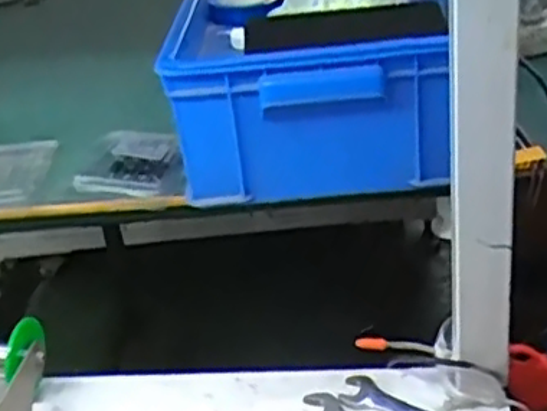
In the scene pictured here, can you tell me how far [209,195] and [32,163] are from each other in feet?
0.699

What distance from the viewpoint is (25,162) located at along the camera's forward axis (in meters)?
0.793

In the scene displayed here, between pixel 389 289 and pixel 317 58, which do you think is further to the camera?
pixel 389 289

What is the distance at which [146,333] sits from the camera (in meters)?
1.502

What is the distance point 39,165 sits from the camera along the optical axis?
2.579ft

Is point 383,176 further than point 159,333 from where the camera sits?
No

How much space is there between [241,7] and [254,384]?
0.368 m

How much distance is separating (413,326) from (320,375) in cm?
52.8

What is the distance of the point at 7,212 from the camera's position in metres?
0.727

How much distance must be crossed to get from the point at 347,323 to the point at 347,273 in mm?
96

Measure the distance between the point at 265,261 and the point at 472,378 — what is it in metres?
0.683

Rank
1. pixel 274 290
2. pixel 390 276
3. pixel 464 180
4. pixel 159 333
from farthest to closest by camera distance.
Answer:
pixel 159 333, pixel 274 290, pixel 390 276, pixel 464 180

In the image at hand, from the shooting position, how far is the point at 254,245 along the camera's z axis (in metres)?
1.313

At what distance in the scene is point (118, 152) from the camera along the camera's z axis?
0.770 meters

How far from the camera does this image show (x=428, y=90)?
0.626m

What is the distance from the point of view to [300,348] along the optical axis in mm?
1330

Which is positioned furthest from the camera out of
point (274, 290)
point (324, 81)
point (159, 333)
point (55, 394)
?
point (159, 333)

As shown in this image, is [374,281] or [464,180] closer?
[464,180]

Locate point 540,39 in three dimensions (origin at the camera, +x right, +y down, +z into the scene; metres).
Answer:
(0.324, -0.201, 0.979)

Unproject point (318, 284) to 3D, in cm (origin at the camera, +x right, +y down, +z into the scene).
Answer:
(6.9, 12.1, 124.4)

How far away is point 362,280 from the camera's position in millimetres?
1191

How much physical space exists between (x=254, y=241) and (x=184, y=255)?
0.155 meters

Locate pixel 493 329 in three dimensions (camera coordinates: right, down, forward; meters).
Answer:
(0.168, 0.095, 0.618)
